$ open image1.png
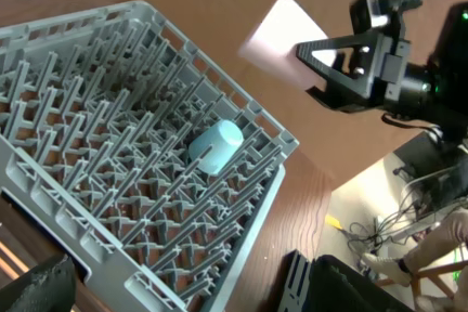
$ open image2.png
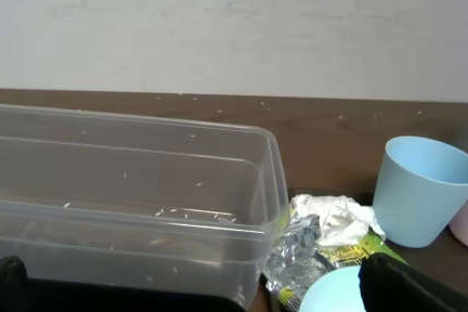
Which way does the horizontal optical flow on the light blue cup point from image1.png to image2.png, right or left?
Right.
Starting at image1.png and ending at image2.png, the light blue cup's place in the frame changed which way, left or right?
Right.
